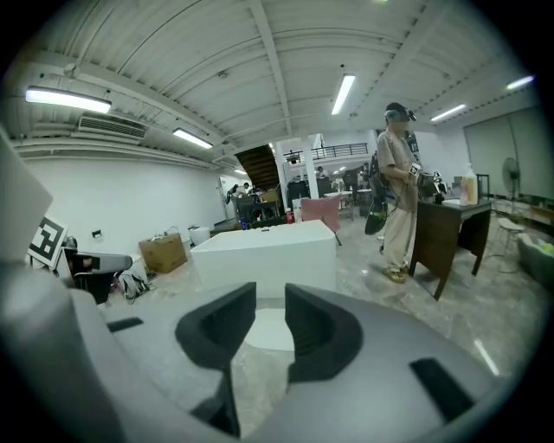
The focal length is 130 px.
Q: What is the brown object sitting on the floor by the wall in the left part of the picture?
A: A cardboard box
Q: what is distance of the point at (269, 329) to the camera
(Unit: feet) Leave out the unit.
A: 2.8
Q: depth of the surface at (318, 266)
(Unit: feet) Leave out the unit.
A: 3.5
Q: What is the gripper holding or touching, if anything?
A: The gripper isn't holding or touching anything.
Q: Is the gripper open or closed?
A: Open
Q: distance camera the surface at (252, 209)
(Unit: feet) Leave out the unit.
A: 12.0
